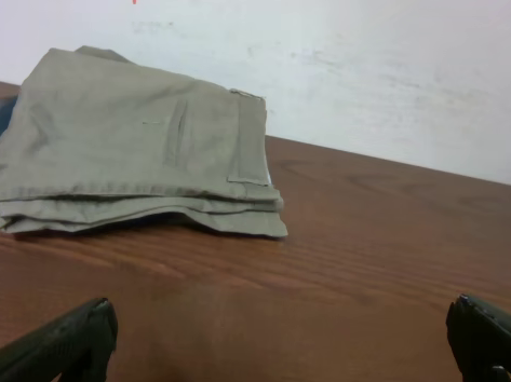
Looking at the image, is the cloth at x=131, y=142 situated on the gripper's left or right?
left
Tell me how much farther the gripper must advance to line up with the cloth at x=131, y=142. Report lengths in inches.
10.5
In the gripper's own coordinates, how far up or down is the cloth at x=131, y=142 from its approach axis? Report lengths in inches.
down by 1.6
